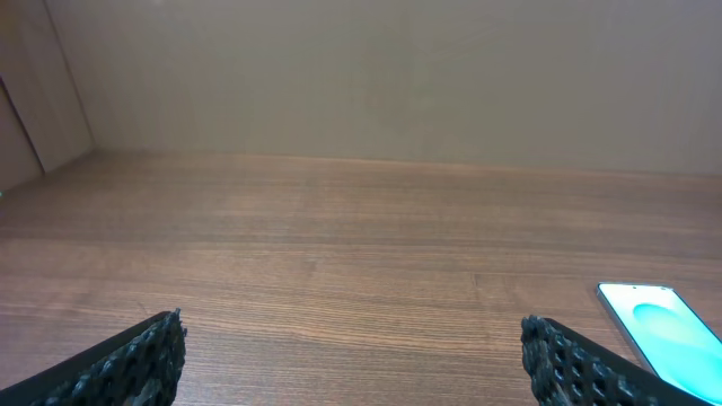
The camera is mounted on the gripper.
<question>What's the forward offset of the phone from the fingertips along the tool axis, in centimeters? Answer in a sentence.</question>
<answer>Ignoring sideways offset, the phone is ahead of the fingertips along the gripper's pointing direction by 14.5 cm.</answer>
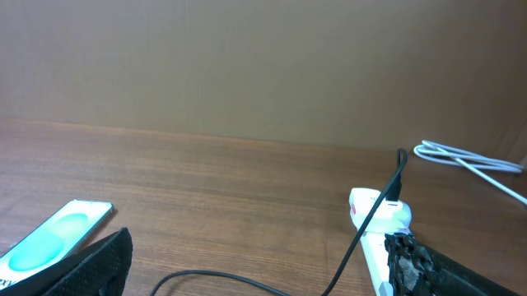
<question>What's the forward offset of the phone from the fingertips along the tool axis, in centimeters? Answer in a sentence.</question>
<answer>Ignoring sideways offset, the phone is ahead of the fingertips along the gripper's pointing direction by 18.8 cm.</answer>
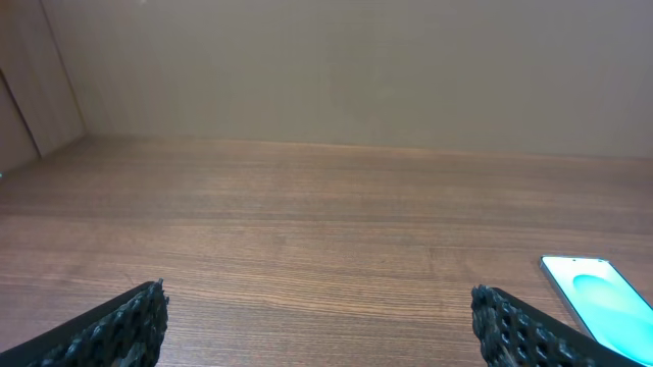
<question>What's the forward offset of the phone from the fingertips along the tool axis, in centimeters? Answer in a sentence.</question>
<answer>Ignoring sideways offset, the phone is ahead of the fingertips along the gripper's pointing direction by 14.5 cm.</answer>
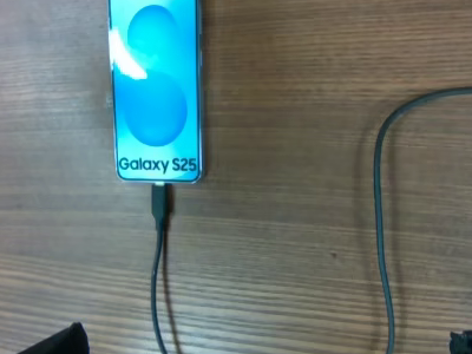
<question>What's the forward offset of the phone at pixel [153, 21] from the fingertips along the tool axis, in centimeters? Answer in a sentence.</question>
<answer>Ignoring sideways offset, the phone is ahead of the fingertips along the gripper's pointing direction by 21.9 cm.</answer>
